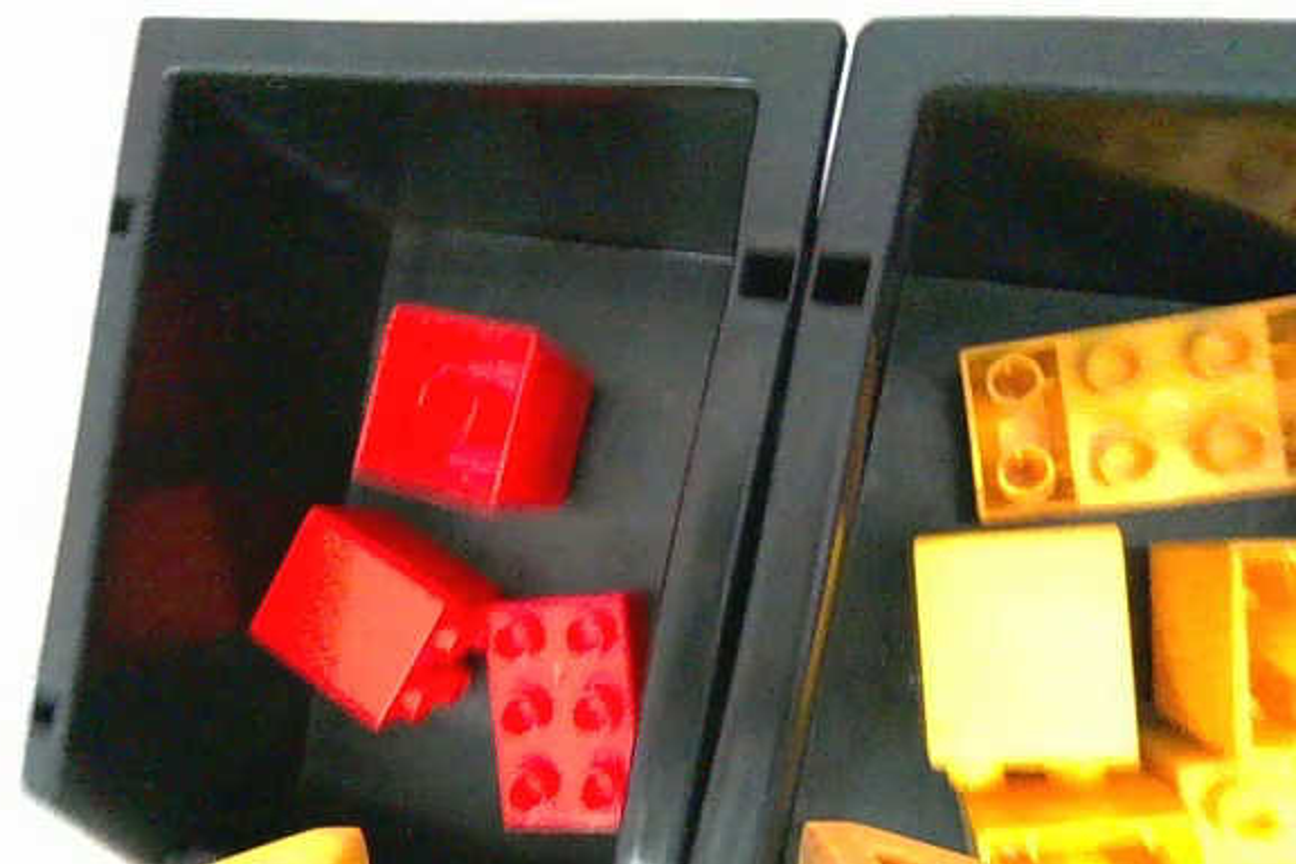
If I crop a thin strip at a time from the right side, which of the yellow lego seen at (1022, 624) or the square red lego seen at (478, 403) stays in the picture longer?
the square red lego
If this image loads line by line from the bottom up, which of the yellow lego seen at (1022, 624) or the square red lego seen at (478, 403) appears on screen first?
the yellow lego
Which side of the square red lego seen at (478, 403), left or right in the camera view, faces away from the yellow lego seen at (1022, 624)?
left
